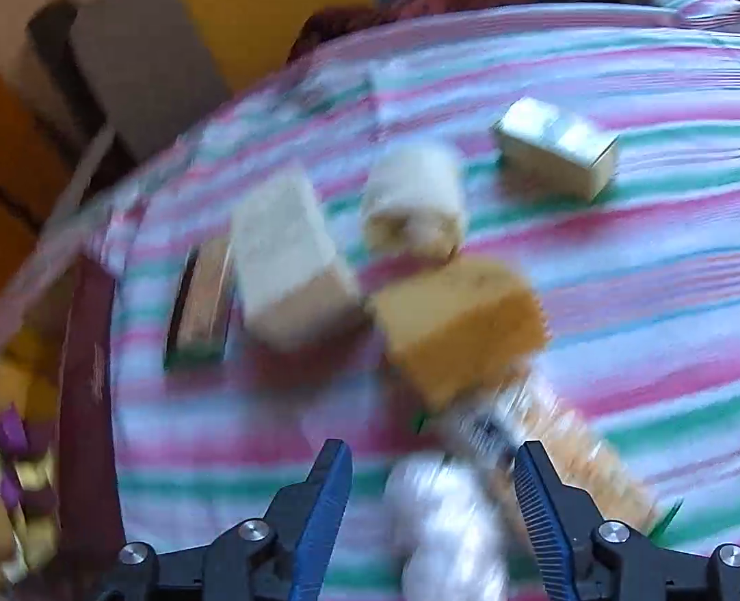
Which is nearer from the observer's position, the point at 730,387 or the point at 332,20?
the point at 730,387

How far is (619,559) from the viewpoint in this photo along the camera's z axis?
2.20 inches

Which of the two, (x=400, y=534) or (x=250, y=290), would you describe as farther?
(x=250, y=290)

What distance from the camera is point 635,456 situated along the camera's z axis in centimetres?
13.9

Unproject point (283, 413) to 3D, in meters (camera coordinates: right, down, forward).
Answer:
(-0.048, 0.060, 0.218)

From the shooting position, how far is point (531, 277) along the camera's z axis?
0.201 m

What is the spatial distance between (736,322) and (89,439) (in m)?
0.398

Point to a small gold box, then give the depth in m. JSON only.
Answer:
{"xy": [557, 148], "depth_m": 0.200}

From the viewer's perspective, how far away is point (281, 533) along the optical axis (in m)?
0.075

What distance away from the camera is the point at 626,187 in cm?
20.4

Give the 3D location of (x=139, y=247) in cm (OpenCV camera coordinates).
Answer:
(-22.3, -5.5, 36.2)

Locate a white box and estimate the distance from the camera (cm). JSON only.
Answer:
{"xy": [287, 264], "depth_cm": 19.9}

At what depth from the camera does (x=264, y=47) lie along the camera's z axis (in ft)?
2.537

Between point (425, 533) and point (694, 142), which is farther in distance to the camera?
point (694, 142)

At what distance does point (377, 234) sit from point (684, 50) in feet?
1.069

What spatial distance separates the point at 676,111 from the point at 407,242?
0.722 ft

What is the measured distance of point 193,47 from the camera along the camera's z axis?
769mm

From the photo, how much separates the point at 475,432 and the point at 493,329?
0.039 meters

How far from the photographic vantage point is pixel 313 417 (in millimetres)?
210

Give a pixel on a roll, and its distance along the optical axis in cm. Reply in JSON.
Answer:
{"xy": [414, 196], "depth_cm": 20.4}
